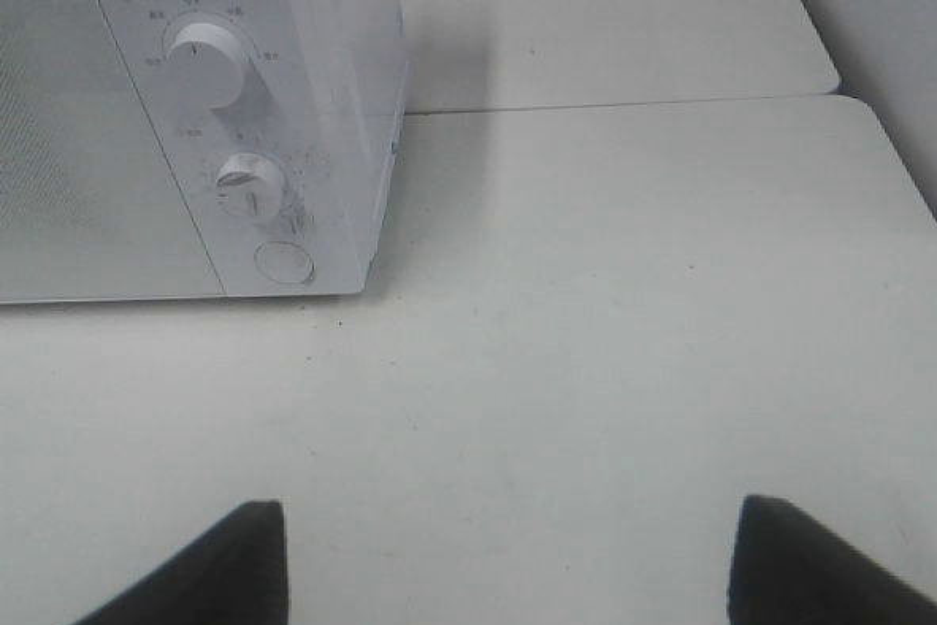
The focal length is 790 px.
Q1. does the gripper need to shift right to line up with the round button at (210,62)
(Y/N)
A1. N

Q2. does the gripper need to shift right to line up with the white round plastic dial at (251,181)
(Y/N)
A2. N

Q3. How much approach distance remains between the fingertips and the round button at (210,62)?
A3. 12.4 in

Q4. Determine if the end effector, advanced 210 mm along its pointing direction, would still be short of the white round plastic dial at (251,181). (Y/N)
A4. Y

